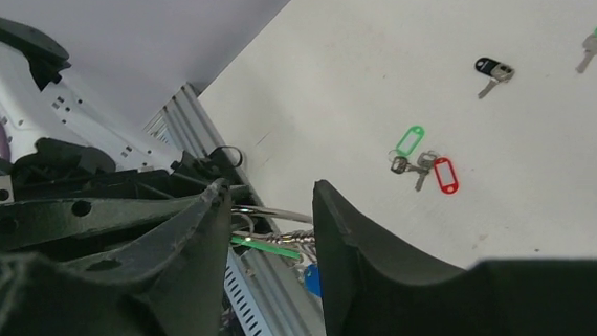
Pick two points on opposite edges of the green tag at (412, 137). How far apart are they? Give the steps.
True span ≈ 4.7 cm
Endpoints: (400, 154), (421, 126)
Span in pixels = sqrt((421 - 400)^2 + (154 - 126)^2) = 35 px
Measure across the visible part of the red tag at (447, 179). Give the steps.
True span ≈ 4.6 cm
Endpoints: (440, 158), (452, 193)
Span in pixels = sqrt((452 - 440)^2 + (193 - 158)^2) = 37 px
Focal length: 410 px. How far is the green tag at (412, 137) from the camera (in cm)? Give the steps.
Distance = focal length * true span / span in pixels = 410 * 4.7 / 35 = 55.1 cm
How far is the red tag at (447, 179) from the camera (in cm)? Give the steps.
Distance = focal length * true span / span in pixels = 410 * 4.6 / 37 = 51.0 cm
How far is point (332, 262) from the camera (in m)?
0.10
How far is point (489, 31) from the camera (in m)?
0.55
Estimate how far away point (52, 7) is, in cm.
66.5
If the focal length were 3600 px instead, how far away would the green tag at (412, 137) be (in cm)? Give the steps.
Distance = focal length * true span / span in pixels = 3600 * 4.7 / 35 = 483.4 cm
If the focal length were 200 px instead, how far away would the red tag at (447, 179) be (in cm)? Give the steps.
Distance = focal length * true span / span in pixels = 200 * 4.6 / 37 = 24.9 cm
